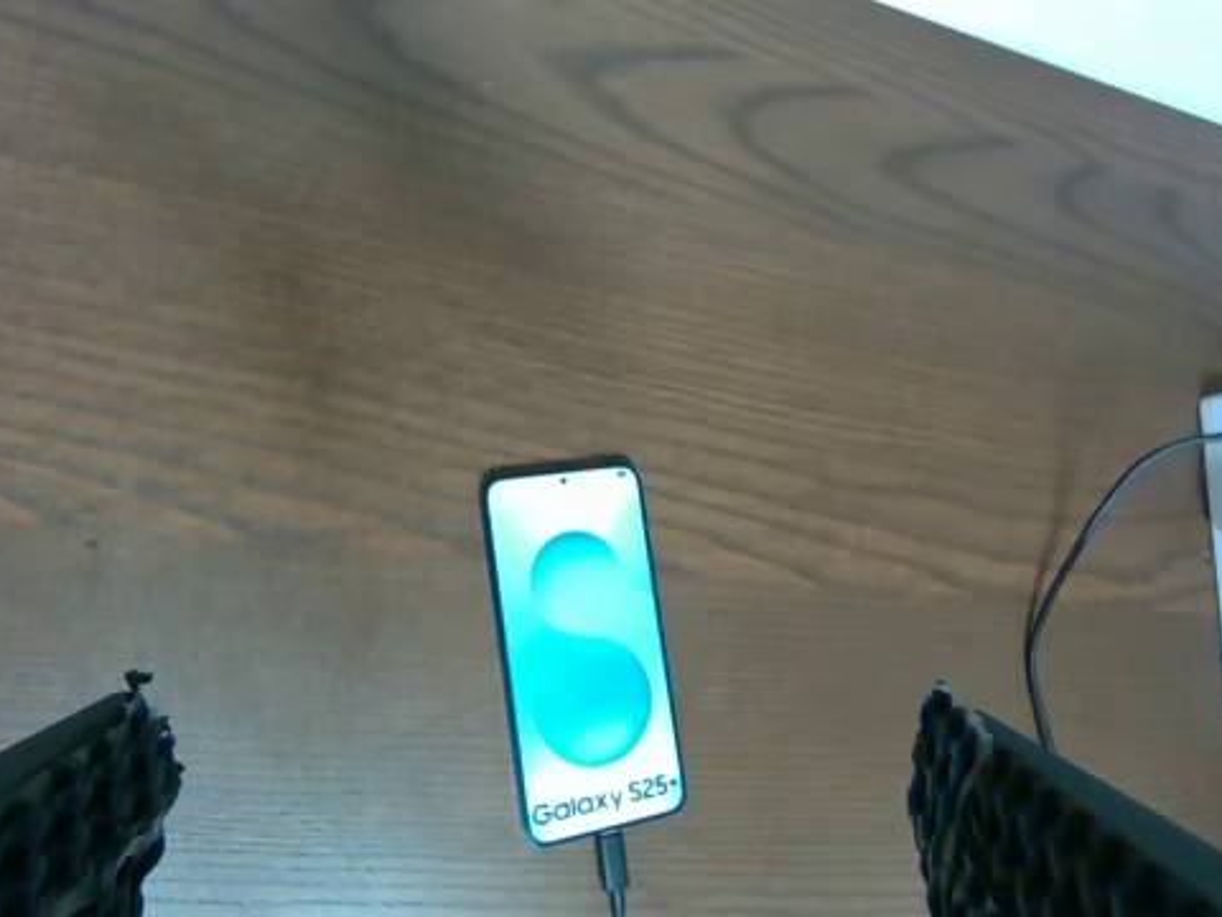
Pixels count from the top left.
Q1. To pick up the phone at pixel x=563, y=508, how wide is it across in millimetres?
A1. 75

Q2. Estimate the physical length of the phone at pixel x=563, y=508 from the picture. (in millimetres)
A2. 160

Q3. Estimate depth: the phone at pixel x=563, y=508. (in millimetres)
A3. 369

